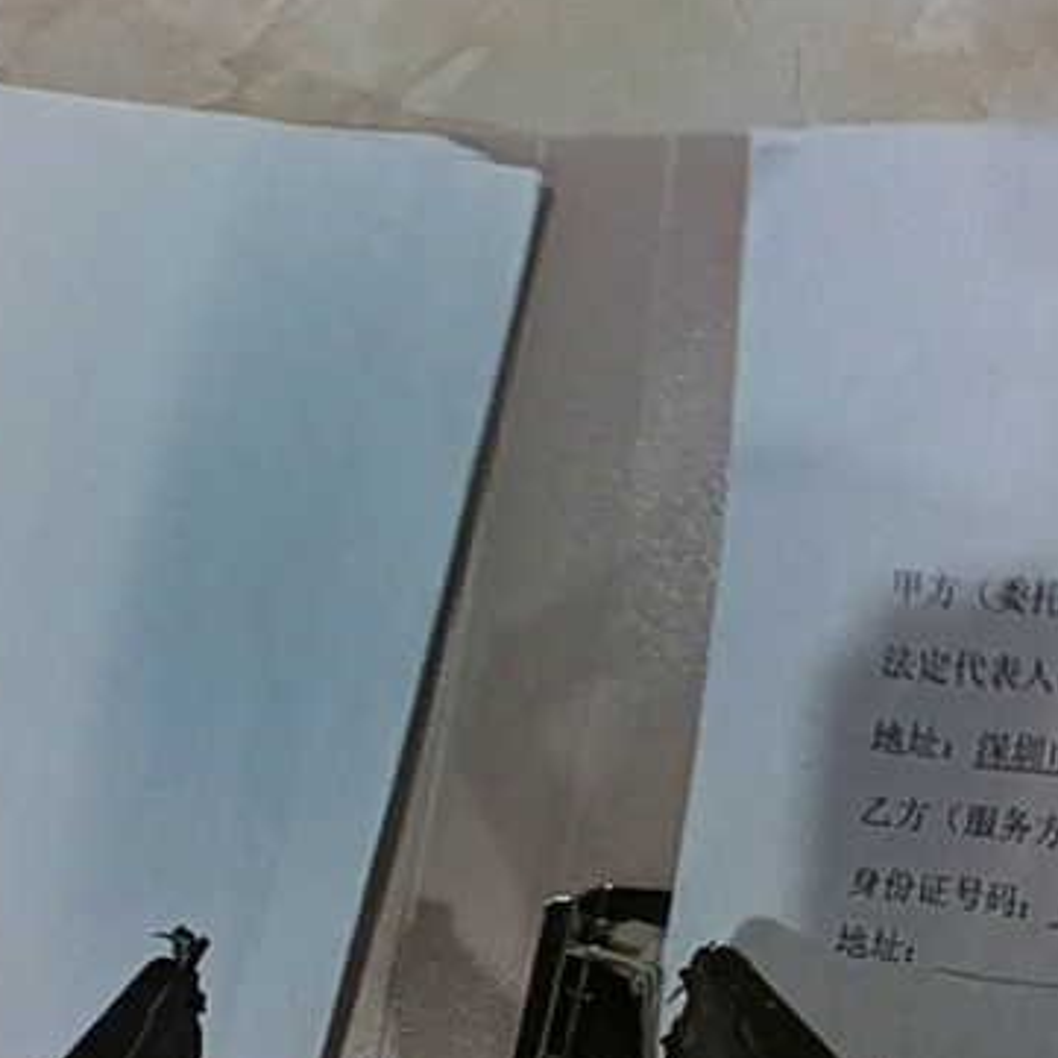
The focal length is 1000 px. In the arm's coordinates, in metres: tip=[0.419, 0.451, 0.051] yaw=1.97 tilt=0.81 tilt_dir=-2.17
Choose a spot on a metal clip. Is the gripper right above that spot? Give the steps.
Metal clip: at (587, 1050)
Where the gripper would land: (571, 935)
Offset right in the picture ≈ 0.003 m
Offset up in the picture ≈ -0.016 m
Picture right, in the arm's axes = (cos(yaw), sin(yaw)) = (cos(1.97), sin(1.97)) = (-0.389, 0.921)
Picture up, in the arm's axes = (-sin(yaw), cos(yaw)) = (-0.921, -0.389)
Move = offset right × picture right + offset up × picture up = 0.003 × (-0.389, 0.921) + (-0.016) × (-0.921, -0.389) = (0.014, 0.009) m
Goal = tip + move = (0.419, 0.451) + (0.014, 0.009) = (0.433, 0.460) m
Length of the move = √(0.014² + 0.009²) = 0.017 m
Lined up (within 0.02 m)? 0.017 < 0.02, so yes
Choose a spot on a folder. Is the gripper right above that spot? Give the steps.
Folder: at (613, 467)
Where the gripper would land: (571, 935)
Offset right in the picture ≈ 0.008 m
Offset up in the picture ≈ 0.063 m
Picture right, in the arm's axes = (cos(yaw), sin(yaw)) = (cos(1.97), sin(1.97)) = (-0.389, 0.921)
Picture up, in the arm's axes = (-sin(yaw), cos(yaw)) = (-0.921, -0.389)
Move = offset right × picture right + offset up × picture up = 0.008 × (-0.389, 0.921) + 0.063 × (-0.921, -0.389) = (-0.061, -0.017) m
Goal = tip + move = (0.419, 0.451) + (-0.061, -0.017) = (0.358, 0.434) m
Length of the move = √((-0.061)² + (-0.017)²) = 0.063 m
Lined up (within 0.02 m)? 0.063 ≥ 0.02, so no
